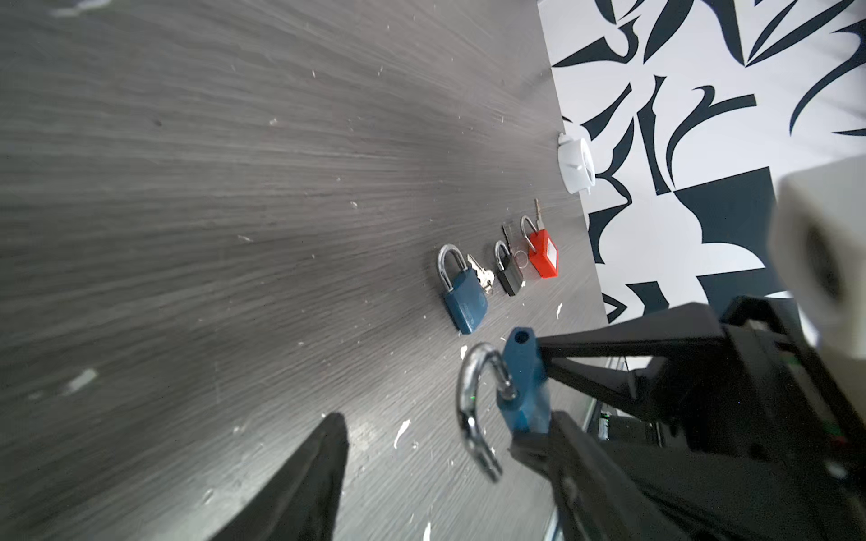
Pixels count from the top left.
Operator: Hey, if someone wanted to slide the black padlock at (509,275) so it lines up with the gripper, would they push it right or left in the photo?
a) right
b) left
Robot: b
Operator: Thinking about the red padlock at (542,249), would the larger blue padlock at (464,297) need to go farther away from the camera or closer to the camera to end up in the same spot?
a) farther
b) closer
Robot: a
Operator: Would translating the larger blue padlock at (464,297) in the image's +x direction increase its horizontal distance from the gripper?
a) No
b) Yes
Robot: b
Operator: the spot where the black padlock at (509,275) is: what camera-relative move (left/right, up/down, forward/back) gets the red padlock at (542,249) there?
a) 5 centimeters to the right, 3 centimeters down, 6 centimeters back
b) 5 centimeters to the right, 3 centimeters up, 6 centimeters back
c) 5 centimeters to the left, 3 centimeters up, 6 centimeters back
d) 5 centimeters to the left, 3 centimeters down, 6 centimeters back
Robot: d
